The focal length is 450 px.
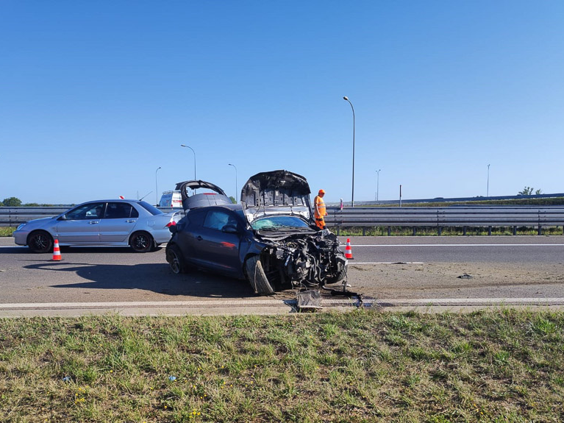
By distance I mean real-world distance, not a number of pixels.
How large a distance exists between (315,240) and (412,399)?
4123mm

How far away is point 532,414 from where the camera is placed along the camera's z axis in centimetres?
337

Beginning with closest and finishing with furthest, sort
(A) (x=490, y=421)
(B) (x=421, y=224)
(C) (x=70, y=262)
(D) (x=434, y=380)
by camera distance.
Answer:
1. (A) (x=490, y=421)
2. (D) (x=434, y=380)
3. (C) (x=70, y=262)
4. (B) (x=421, y=224)

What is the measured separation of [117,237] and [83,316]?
702 centimetres

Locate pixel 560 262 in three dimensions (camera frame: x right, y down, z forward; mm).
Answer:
(6729, 1245, 10958)

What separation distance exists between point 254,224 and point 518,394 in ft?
16.7

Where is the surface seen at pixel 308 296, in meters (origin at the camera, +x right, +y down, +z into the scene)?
(0.38, 1.23, 6.55)

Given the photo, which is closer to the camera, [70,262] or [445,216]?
[70,262]

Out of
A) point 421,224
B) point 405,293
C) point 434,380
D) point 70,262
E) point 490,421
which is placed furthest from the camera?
point 421,224

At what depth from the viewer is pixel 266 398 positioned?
3.62 m

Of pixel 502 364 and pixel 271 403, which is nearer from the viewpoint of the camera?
pixel 271 403

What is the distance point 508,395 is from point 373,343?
1.37 meters

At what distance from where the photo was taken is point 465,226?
18.5m

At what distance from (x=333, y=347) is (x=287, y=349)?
47 cm

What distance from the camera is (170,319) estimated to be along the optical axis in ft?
17.9

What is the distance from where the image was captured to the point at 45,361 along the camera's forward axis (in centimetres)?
429

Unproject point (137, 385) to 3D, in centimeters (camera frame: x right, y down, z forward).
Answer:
(-121, 146, 379)

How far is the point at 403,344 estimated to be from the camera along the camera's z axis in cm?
470

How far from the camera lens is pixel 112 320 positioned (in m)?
5.41

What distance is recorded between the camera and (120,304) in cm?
638

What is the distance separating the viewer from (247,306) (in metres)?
6.29

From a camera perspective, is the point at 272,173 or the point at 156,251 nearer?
the point at 272,173

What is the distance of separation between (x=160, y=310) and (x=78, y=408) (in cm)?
254
